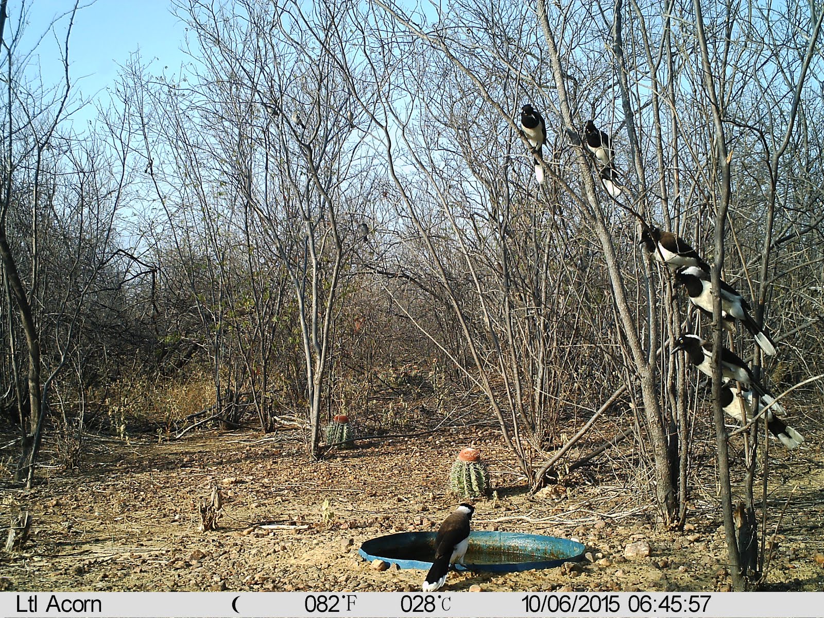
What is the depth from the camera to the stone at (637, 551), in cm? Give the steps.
Opposite edges: (623, 551), (651, 548)
Actual size across the line of sight ≈ 13.8 cm
Size in the image = √((651 − 623)² + (551 − 548)²) = 28 px
Focal length ≈ 730 px
Distance = focal length × actual size ÷ size in the image = 730 × 13.8 ÷ 28 = 359.8 cm
